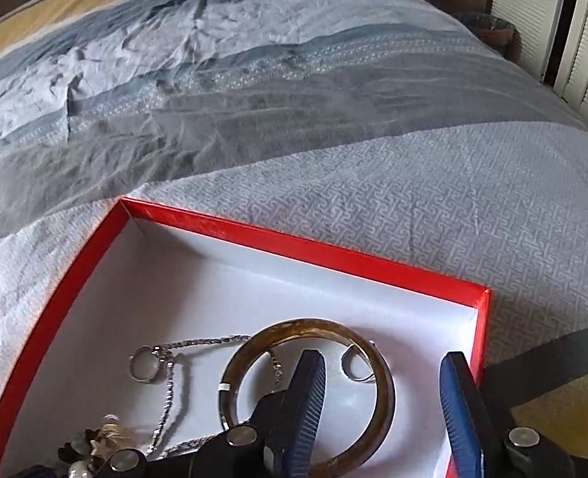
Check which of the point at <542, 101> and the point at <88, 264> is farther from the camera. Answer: point at <542, 101>
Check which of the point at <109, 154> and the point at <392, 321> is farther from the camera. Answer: point at <109, 154>
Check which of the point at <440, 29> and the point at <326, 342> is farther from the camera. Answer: point at <440, 29>
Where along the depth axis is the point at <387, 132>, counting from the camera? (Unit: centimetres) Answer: 28.6
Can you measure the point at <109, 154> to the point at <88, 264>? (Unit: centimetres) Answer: 15.9
